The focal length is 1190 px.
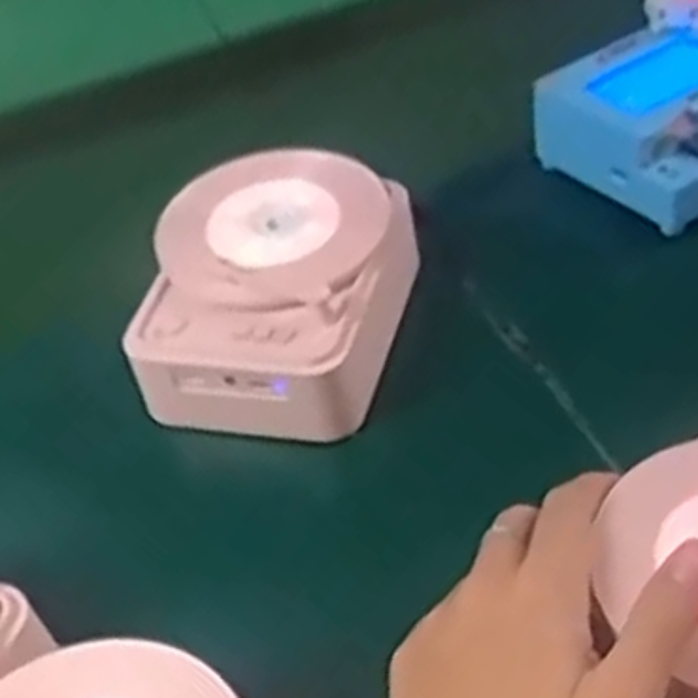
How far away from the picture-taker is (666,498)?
1.287 feet

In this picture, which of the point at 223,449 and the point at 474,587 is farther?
the point at 223,449

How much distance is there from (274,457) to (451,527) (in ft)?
0.266

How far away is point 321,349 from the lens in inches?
18.89

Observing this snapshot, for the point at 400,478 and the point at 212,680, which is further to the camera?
the point at 400,478

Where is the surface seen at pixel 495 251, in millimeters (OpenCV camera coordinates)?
(70, -47, 570)

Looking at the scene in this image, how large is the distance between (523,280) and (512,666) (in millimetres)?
255

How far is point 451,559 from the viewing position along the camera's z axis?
49.8 cm

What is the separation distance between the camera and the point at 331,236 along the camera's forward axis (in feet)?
1.704

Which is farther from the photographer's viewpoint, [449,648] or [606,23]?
[606,23]

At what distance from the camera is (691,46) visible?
59.9cm

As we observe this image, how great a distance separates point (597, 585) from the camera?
0.372m

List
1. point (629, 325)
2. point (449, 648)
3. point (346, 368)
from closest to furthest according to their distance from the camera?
point (449, 648) < point (346, 368) < point (629, 325)

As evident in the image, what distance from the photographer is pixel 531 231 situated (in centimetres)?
58.0

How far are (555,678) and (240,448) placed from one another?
0.697 feet

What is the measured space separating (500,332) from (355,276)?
76 mm

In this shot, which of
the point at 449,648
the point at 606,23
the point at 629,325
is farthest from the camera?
the point at 606,23

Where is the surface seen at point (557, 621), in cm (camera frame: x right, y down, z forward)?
(6.3, 8.3, 35.3)

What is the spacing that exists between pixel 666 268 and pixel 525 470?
0.435 ft

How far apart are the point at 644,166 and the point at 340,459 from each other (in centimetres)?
19.8

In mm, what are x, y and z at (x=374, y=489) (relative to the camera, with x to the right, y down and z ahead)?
(11, 60, 503)

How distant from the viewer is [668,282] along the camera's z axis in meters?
0.551

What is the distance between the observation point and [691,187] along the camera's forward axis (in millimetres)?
542
